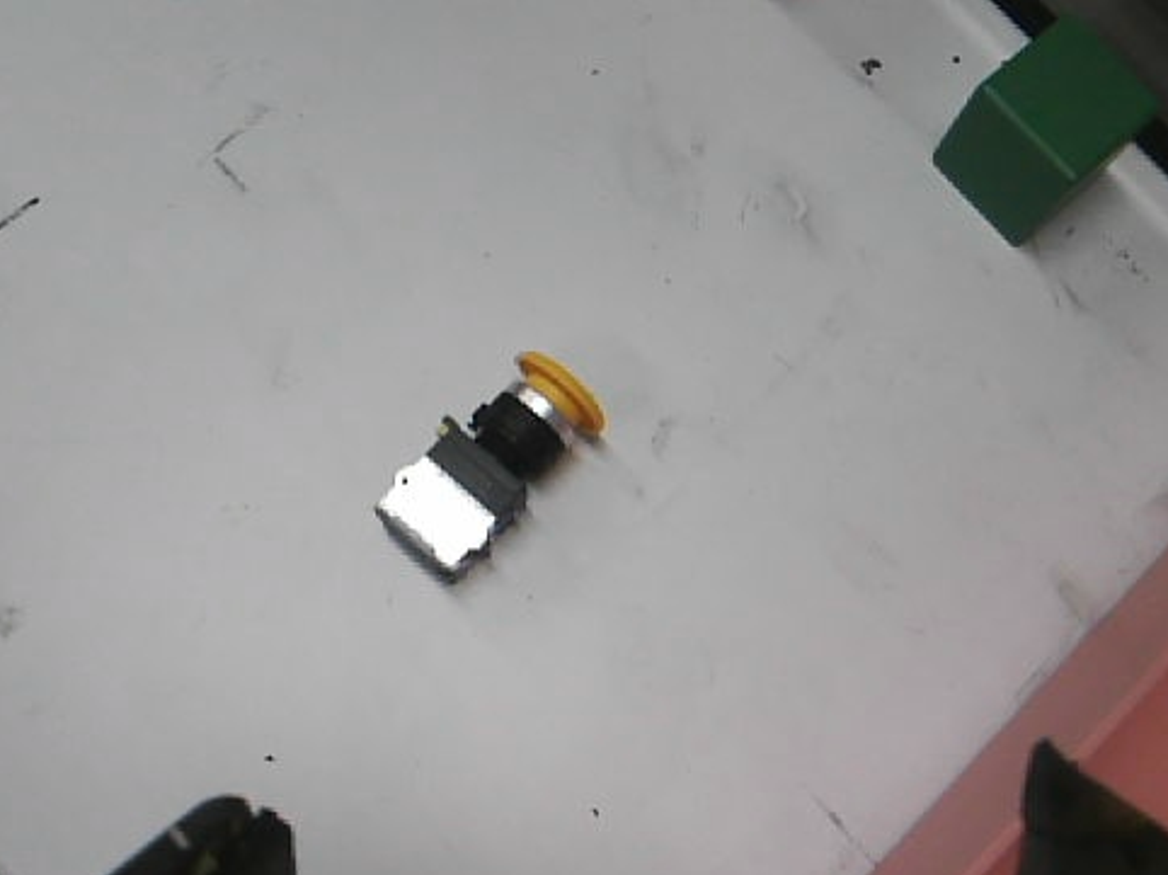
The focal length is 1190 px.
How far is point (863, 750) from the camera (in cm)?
40.9
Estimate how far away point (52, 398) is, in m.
0.400
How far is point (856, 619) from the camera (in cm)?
41.9
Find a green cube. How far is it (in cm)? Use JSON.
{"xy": [1065, 105], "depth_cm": 41.3}
